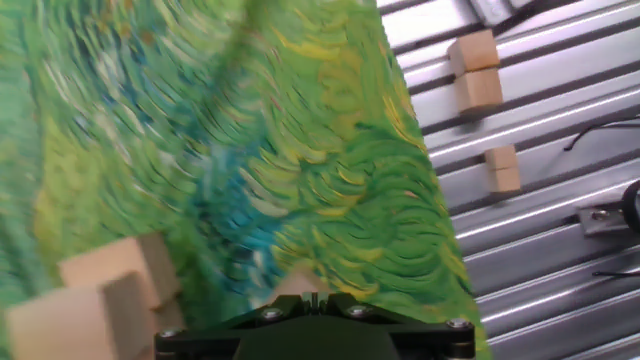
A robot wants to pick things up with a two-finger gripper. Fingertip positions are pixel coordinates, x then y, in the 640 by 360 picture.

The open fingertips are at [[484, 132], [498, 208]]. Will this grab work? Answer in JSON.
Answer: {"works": true}

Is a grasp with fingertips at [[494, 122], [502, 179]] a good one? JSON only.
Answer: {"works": false, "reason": "finger_hits_object"}

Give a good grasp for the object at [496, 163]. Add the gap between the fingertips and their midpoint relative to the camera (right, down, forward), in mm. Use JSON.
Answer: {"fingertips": [[476, 171], [521, 166]], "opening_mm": 43, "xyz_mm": [162, -6, 415]}

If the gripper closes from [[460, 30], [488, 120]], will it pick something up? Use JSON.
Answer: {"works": true}

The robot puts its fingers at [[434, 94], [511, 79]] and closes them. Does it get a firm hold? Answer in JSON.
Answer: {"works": true}

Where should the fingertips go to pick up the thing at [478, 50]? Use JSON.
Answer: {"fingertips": [[443, 80], [500, 70]]}

